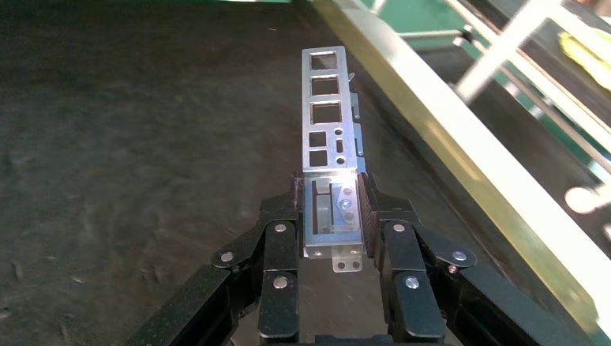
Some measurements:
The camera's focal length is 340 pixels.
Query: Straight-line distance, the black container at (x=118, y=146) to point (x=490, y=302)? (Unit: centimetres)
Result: 23.1 centimetres.
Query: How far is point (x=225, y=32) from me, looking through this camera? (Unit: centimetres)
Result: 34.8 centimetres.
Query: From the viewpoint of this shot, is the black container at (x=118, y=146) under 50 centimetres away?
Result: Yes.
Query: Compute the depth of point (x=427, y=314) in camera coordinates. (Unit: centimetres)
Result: 8.3 centimetres.
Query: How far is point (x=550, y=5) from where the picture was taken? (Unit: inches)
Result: 19.5 inches.
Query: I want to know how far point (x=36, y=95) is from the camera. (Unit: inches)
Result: 9.1 inches.
